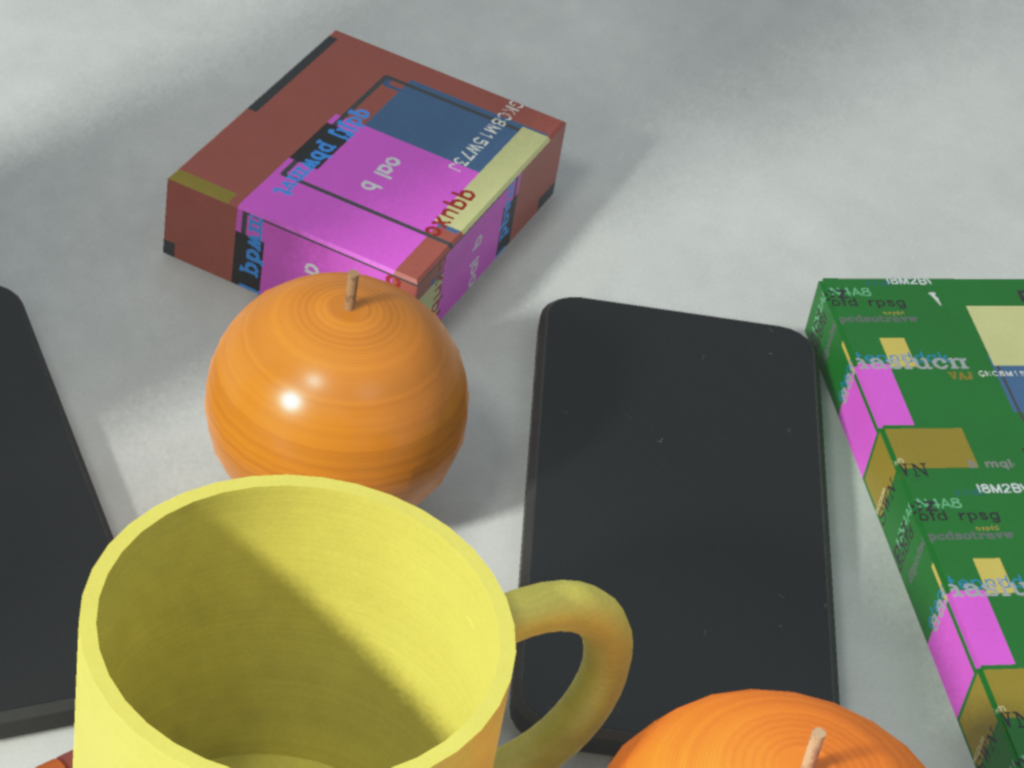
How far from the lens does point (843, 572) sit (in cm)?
60.9

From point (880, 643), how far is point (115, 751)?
0.217m

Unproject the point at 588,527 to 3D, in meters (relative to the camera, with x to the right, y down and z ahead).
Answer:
(0.018, 0.034, 0.596)

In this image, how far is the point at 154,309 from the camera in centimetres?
64.7

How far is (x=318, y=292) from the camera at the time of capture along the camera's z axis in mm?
573

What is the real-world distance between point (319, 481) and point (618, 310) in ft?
0.621

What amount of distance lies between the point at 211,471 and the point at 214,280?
73 millimetres

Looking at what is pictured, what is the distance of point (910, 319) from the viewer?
659 millimetres

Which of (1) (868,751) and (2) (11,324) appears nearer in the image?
(1) (868,751)

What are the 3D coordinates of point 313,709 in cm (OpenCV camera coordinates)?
(-4.1, 6.8, 52.5)

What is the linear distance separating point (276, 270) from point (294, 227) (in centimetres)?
1.5

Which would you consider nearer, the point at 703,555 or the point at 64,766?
the point at 64,766

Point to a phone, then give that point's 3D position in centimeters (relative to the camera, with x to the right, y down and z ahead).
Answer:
[678, 508], at (4.0, 3.0, 60.6)

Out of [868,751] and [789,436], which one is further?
[789,436]

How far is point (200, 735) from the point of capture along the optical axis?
52.5 centimetres

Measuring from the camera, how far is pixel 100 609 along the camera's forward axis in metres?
0.460

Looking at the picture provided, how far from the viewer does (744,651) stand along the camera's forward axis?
1.878 ft

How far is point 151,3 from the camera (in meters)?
0.754
